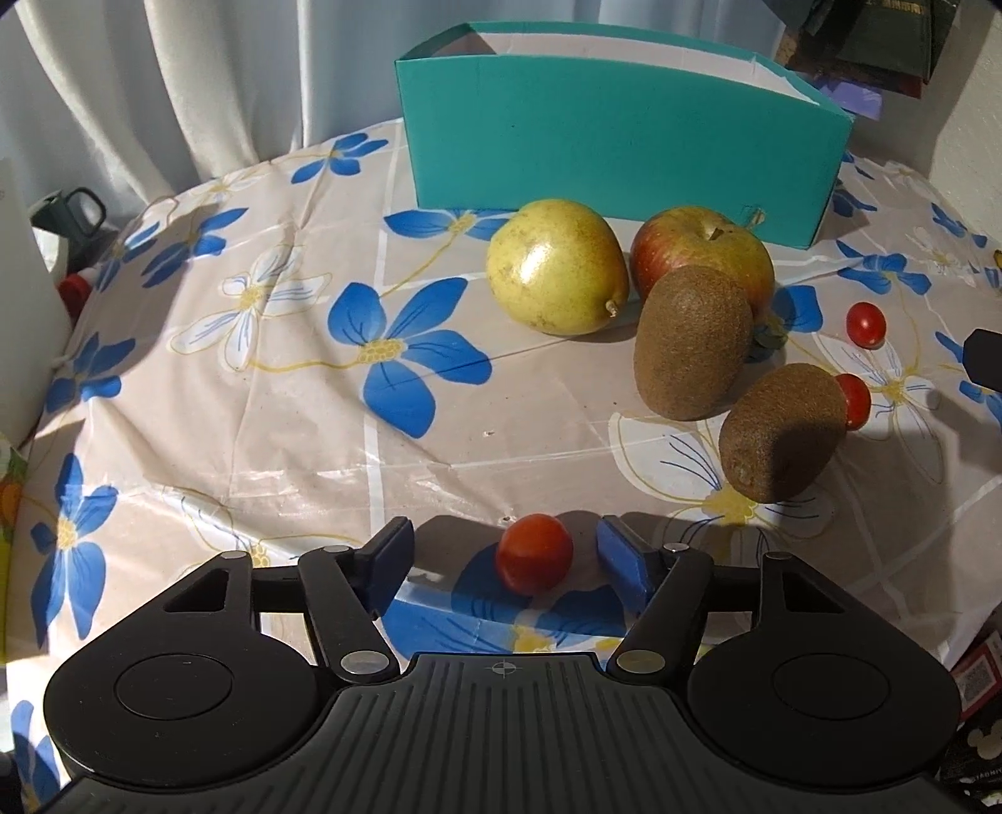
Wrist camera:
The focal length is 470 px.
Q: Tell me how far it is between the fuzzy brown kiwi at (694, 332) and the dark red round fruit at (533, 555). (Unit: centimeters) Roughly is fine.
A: 9
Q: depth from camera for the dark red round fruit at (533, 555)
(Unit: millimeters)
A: 142
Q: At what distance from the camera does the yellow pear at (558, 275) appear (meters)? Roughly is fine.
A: 0.18
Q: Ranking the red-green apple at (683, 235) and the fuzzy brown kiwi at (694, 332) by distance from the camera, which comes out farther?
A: red-green apple
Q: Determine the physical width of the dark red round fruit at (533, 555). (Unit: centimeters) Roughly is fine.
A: 3
